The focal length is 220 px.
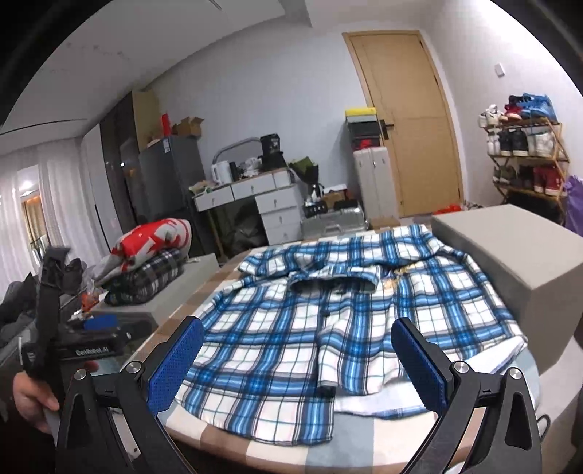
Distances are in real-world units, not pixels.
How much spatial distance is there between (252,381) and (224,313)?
0.210 m

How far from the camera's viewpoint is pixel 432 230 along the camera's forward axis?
563 mm

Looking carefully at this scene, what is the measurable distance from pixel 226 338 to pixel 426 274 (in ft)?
1.296

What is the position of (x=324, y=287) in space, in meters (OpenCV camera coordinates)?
(0.056, 0.074, 0.449)

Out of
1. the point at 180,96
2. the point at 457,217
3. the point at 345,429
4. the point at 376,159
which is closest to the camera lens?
the point at 345,429

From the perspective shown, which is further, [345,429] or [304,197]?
[304,197]

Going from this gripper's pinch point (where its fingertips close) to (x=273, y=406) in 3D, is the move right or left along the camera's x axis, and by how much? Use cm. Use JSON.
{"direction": "left", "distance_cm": 2.9}

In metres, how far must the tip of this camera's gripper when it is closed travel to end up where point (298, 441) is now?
0.158

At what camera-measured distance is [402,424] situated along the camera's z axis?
0.156 metres

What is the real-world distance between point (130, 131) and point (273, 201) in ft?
6.341

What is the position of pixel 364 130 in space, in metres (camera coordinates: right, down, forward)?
(0.550, -0.995, 1.595)

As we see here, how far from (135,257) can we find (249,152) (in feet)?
6.382

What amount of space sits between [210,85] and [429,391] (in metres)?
2.840

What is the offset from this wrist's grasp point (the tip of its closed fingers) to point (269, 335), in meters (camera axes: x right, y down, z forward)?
(-0.046, 0.100, 0.213)

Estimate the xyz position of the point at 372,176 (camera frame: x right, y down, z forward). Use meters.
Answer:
(0.592, -0.584, 1.619)

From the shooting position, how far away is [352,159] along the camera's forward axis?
2.022 metres

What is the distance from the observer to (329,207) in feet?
5.374

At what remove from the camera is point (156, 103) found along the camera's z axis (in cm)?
195.3

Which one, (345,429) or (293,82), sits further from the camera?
(293,82)

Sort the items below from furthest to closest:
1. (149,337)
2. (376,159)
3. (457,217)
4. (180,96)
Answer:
(180,96) > (376,159) > (457,217) > (149,337)

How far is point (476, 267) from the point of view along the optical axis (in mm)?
328

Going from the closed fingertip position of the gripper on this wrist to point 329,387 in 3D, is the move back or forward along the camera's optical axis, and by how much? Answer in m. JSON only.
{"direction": "forward", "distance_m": 0.094}

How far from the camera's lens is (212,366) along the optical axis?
28.7 centimetres

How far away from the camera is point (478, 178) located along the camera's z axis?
5.243 feet

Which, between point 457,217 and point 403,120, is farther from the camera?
point 403,120

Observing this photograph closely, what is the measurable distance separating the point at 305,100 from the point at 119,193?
94.72 inches

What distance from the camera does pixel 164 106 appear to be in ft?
6.597
